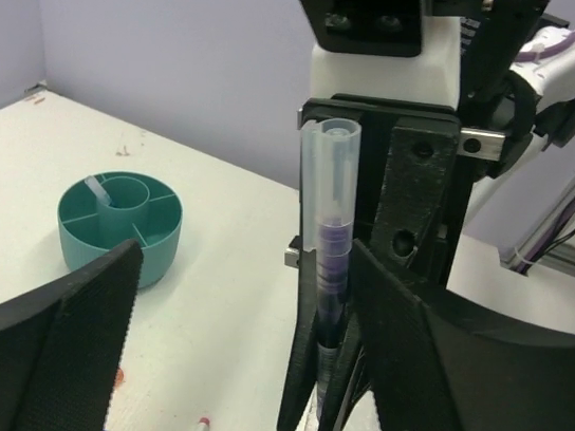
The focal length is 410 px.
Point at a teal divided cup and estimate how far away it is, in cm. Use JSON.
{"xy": [143, 212], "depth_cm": 50.0}
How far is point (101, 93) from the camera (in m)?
0.887
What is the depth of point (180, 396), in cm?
44.4
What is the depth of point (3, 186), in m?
0.624
